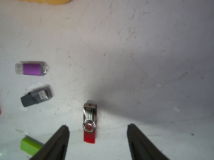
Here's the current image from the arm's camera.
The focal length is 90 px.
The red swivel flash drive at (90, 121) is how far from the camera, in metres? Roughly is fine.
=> 0.13 metres
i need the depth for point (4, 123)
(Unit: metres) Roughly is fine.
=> 0.15 metres
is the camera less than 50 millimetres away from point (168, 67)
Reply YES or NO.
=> NO
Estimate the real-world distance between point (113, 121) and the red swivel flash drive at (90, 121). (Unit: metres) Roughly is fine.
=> 0.03 metres
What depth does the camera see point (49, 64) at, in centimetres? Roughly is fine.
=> 13 centimetres
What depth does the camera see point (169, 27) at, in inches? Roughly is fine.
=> 4 inches
